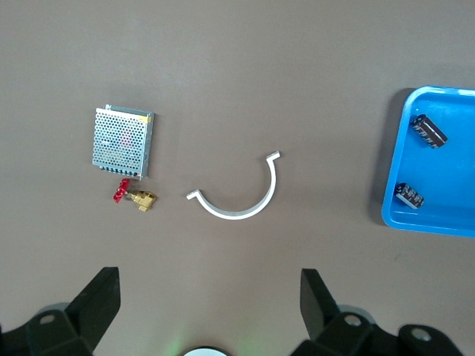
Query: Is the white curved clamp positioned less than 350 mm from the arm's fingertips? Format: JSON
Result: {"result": false}
